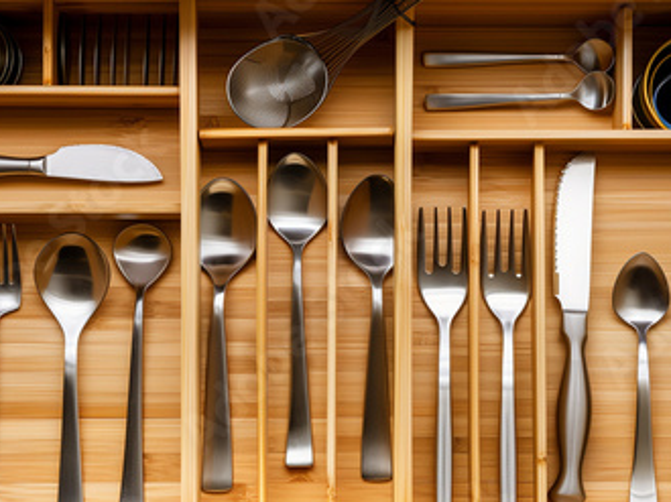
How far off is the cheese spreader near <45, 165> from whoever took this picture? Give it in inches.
28.8
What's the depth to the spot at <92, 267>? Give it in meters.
0.733
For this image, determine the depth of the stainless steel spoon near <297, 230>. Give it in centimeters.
73.3
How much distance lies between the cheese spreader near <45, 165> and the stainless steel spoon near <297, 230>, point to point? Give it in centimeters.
16.2
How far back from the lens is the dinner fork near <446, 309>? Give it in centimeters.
72.5
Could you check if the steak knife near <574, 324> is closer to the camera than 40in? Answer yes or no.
yes
